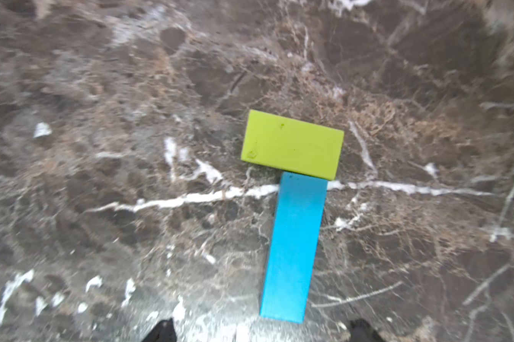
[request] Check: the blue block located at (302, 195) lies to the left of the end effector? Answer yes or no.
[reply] no
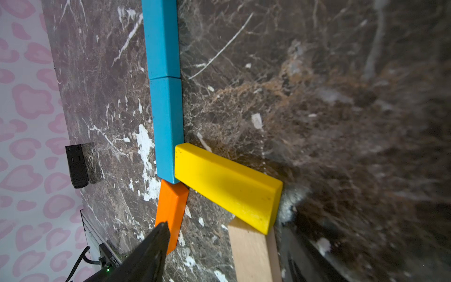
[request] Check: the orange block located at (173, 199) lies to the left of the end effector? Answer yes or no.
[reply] yes
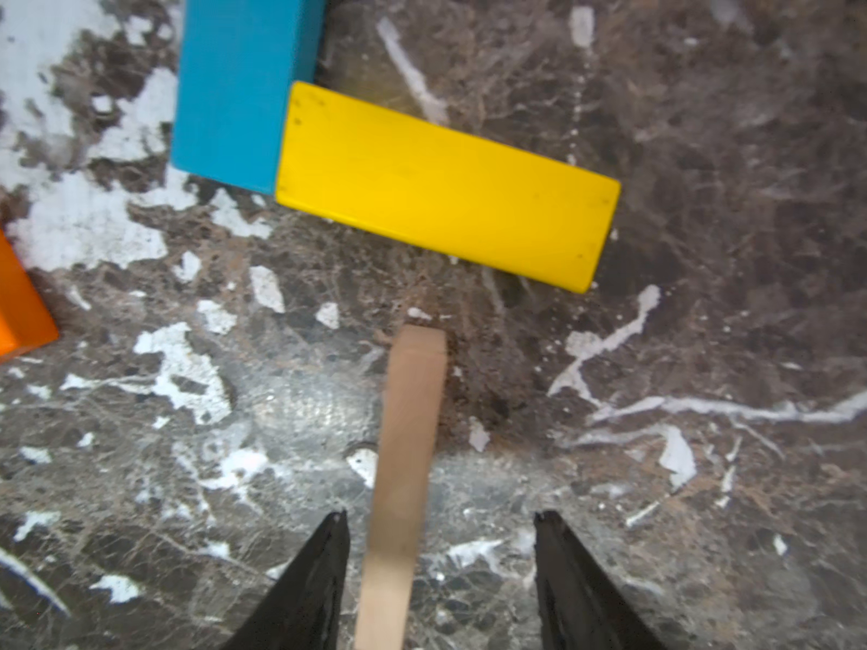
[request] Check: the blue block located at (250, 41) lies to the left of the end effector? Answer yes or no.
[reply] yes
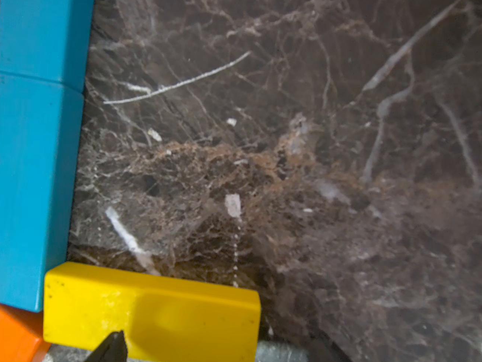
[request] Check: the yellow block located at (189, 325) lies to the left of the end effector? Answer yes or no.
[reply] yes
